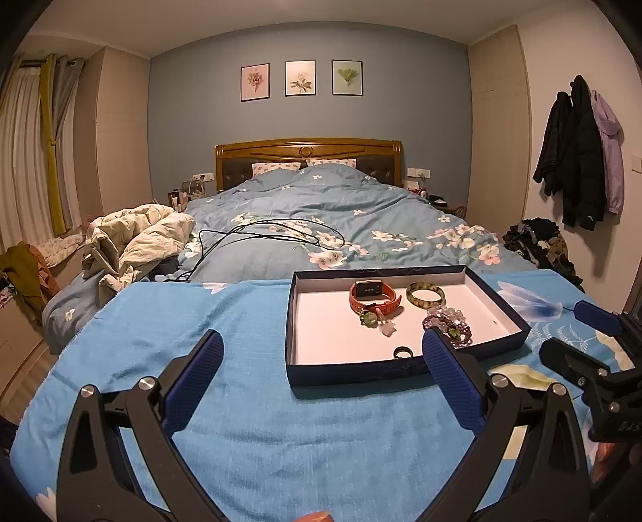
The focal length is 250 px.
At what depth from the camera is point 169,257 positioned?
715 millimetres

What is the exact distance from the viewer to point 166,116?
1957mm

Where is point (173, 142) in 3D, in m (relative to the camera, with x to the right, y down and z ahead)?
(-1.601, -1.268, 2.093)

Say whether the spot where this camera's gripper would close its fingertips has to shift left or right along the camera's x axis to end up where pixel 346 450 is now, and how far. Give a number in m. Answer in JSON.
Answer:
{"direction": "right", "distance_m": 0.019}

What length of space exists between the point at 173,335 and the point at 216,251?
1.273 ft

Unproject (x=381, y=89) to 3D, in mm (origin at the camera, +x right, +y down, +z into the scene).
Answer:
(569, -1640, 1923)

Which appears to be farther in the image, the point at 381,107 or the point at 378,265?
the point at 381,107

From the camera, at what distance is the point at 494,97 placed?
4.976ft

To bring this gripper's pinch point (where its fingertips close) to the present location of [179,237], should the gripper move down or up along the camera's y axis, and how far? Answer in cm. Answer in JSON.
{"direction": "up", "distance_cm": 11.9}

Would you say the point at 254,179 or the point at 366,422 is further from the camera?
the point at 254,179

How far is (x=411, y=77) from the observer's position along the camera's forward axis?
1843mm

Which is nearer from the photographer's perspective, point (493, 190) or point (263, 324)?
point (263, 324)

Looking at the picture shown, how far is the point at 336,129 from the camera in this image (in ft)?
6.916

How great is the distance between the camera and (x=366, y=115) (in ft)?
6.699

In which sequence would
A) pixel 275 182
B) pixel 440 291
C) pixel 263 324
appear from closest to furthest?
pixel 263 324, pixel 440 291, pixel 275 182

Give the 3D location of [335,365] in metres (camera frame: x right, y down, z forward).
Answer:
(0.011, 0.093, 0.203)

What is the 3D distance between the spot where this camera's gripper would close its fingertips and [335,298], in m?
0.227

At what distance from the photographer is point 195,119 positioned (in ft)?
6.590

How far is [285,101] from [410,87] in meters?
1.246

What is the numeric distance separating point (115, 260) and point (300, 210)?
758 mm

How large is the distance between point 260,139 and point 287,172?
560mm

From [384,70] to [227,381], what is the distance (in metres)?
2.640

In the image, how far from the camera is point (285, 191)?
141.3cm

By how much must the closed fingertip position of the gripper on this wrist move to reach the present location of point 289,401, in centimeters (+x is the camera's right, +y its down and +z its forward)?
(-3.0, 9.4, 6.7)

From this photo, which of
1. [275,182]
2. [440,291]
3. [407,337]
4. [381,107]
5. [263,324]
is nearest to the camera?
[407,337]

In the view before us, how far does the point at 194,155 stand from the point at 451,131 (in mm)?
2689

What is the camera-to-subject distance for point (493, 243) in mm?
746
